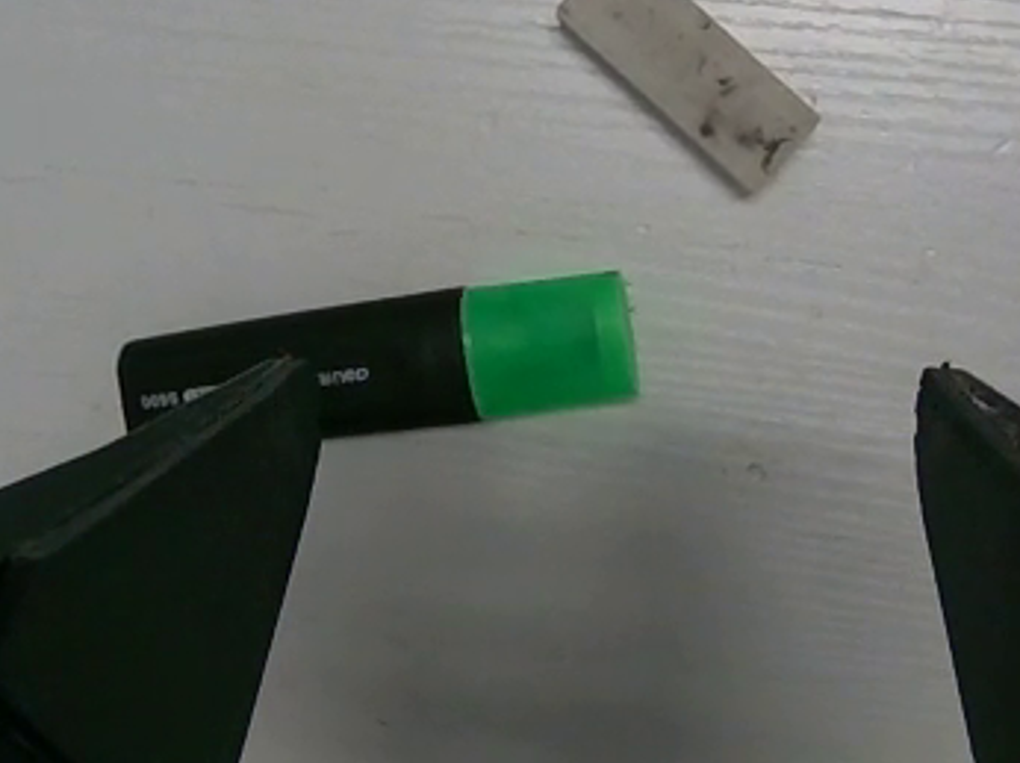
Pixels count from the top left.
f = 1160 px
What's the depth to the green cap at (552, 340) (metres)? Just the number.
0.229
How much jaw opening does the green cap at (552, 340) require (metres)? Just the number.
0.033
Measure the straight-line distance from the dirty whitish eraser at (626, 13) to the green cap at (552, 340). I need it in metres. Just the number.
0.066
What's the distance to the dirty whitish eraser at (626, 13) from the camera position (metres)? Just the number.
0.228
